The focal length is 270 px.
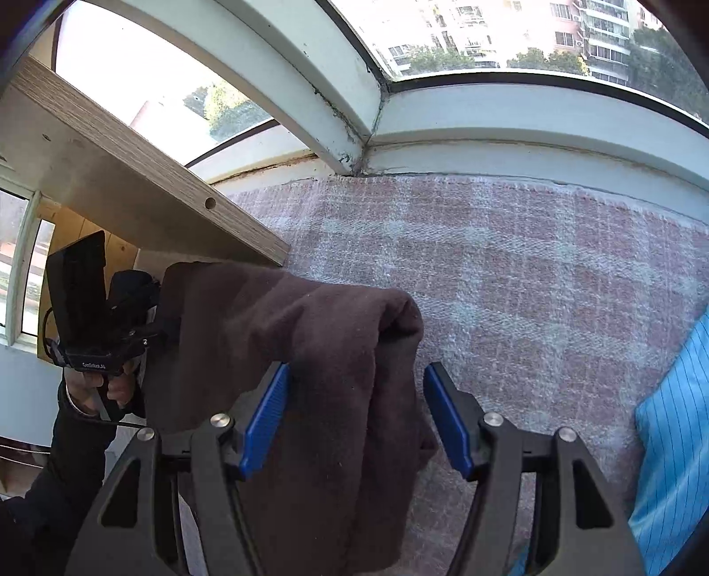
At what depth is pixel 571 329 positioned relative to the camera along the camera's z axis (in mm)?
87

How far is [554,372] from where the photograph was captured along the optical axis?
0.09 metres

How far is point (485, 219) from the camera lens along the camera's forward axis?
0.379 feet

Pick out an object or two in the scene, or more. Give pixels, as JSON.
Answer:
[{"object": "dark garment", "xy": [133, 284]}, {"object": "blue striped shirt", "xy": [673, 443]}]

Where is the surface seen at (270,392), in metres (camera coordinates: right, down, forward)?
(-0.031, 0.035, 0.094)

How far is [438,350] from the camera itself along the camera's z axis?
11.8cm

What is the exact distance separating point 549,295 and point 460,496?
3.91 inches

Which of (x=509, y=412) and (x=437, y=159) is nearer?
(x=509, y=412)

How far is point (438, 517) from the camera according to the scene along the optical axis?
96 mm

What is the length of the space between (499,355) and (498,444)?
50 millimetres

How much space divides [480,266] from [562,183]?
2.49 inches

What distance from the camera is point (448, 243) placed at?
0.12 m

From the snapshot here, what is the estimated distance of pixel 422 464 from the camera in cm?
10.8

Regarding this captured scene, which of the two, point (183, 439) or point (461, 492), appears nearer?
point (183, 439)

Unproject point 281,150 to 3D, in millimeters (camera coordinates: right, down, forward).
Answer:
(-58, -117, 190)

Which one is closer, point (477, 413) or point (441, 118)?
point (477, 413)

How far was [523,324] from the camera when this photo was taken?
0.327ft
